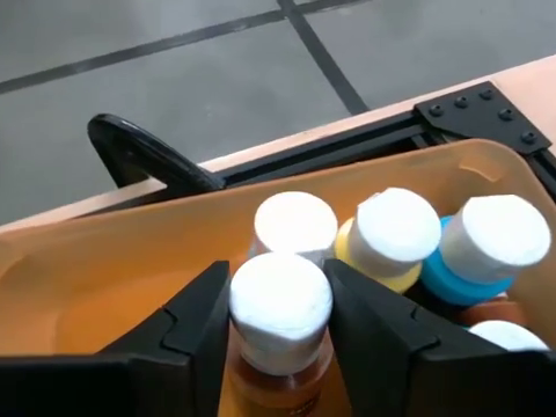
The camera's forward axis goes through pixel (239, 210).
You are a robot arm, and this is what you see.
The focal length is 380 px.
1. Estimate the offset from the camera to the small paint bottle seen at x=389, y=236 in cm, expressed along x right, y forward, z up.
4.7, 12.3, -1.0
